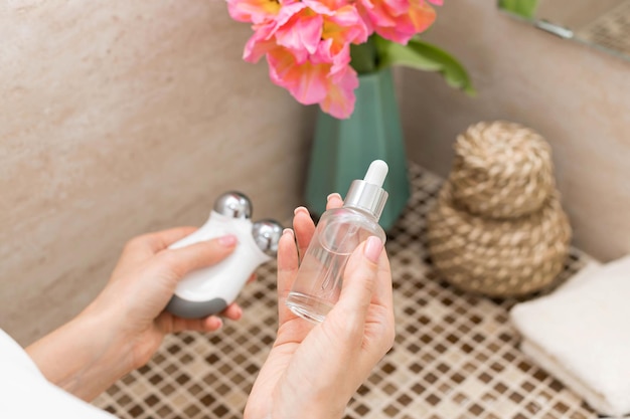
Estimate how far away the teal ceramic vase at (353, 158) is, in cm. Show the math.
Edges: (389, 69), (317, 215)
Real span: about 23.1 cm
Apparent span = sqrt((389 - 317)^2 + (215 - 69)^2) = 163 px
Focal length: about 820 px
Depth = focal length * real span / apparent span = 820 * 23.1 / 163 = 116.2 cm
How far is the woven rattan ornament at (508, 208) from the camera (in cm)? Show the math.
Edges: (499, 121), (499, 296)
Real span: about 24.0 cm
Apparent span = 296 - 121 = 175 px
Depth = focal length * real span / apparent span = 820 * 24.0 / 175 = 112.5 cm
